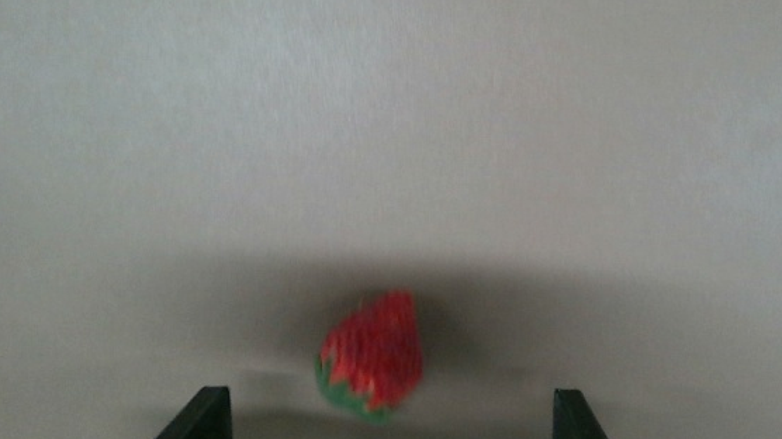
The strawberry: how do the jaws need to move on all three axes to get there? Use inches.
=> 0.3 in left / 0.5 in up / 0.1 in back
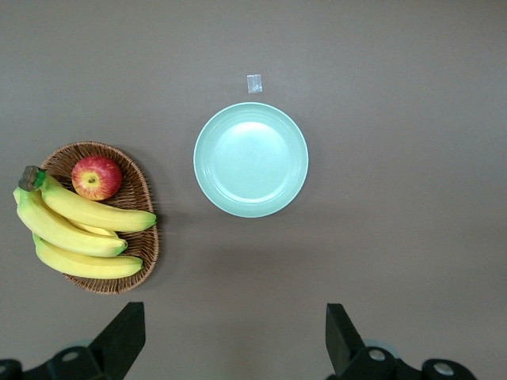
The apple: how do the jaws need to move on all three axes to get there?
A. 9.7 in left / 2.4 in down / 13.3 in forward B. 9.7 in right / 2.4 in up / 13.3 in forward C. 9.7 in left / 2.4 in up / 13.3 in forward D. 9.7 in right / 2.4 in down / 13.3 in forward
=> C
